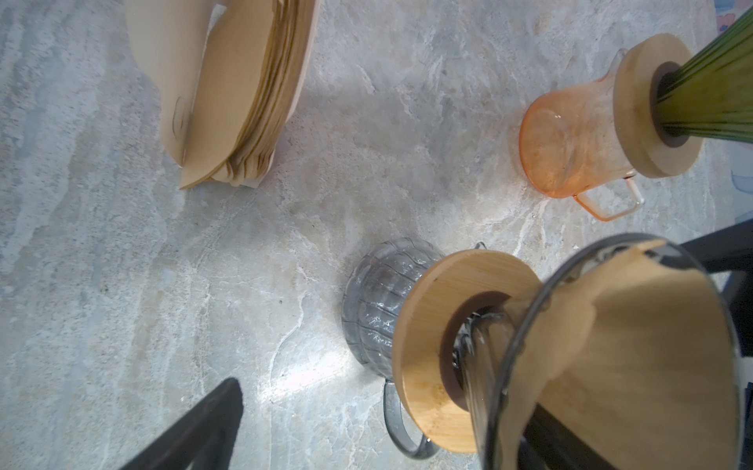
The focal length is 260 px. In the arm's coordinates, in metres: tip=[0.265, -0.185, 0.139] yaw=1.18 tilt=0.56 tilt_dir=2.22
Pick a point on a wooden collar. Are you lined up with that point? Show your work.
Wooden collar: pixel (424, 310)
Where the gripper would land: (319, 307)
Error right in the picture ≈ 0.035 m
Error up in the picture ≈ 0.020 m
Picture right, in the arm's axes = (cos(yaw), sin(yaw)) = (cos(1.18), sin(1.18)) = (0.381, 0.925)
Picture up, in the arm's axes = (-sin(yaw), cos(yaw)) = (-0.925, 0.381)
Move = error right * picture right + error up * picture up = 0.035 * (0.381, 0.925) + 0.020 * (-0.925, 0.381) = (-0.005, 0.040) m
New position = tip + move = (0.265, -0.185) + (-0.005, 0.040) = (0.260, -0.145) m
Distance to move = sqrt((-0.005)^2 + 0.040^2) = 0.040 m
Lined up (within 0.02 m)? 0.040 >= 0.02, so no
